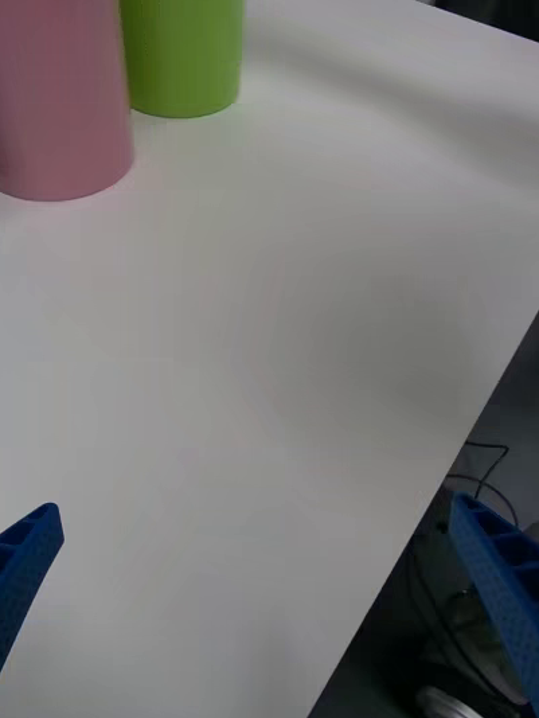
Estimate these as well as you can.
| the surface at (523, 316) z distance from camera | 446 millimetres. |
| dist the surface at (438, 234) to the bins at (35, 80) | 369 millimetres. |
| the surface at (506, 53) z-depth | 807 millimetres. |
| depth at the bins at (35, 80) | 396 millimetres. |
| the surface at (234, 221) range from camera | 494 millimetres. |
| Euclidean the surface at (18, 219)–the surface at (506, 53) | 757 millimetres. |
